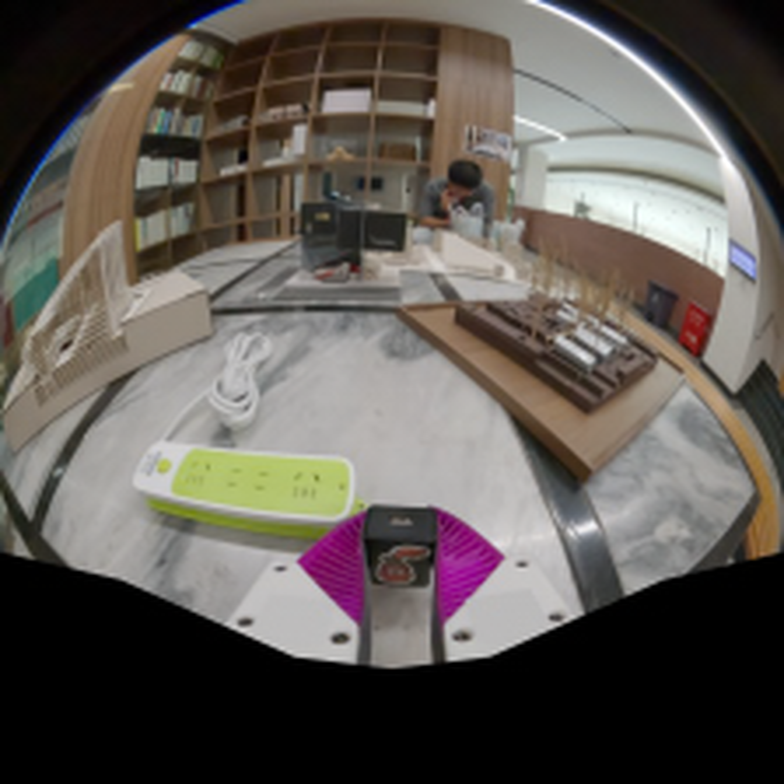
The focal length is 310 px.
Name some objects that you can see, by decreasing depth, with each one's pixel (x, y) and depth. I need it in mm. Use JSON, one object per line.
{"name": "black box", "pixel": [316, 218], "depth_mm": 726}
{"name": "brown wooden tray", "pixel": [582, 442], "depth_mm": 295}
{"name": "green white power strip", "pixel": [257, 491], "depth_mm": 198}

